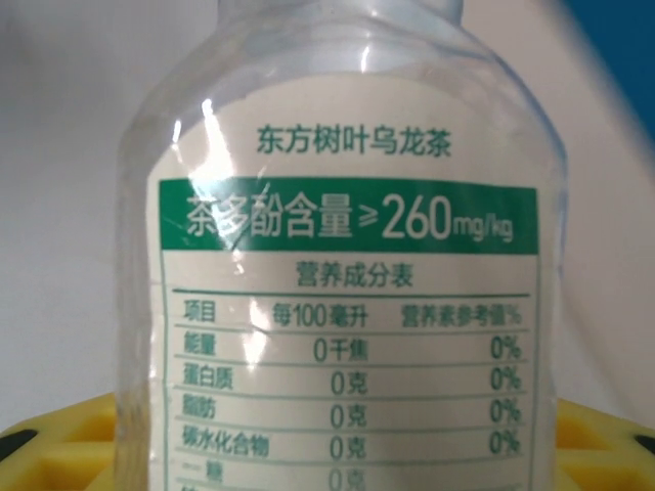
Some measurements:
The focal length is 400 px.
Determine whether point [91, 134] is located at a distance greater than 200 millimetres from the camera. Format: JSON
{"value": true}

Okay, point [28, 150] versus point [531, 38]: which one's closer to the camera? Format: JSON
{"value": "point [28, 150]"}

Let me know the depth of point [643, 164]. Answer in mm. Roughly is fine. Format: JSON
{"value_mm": 304}

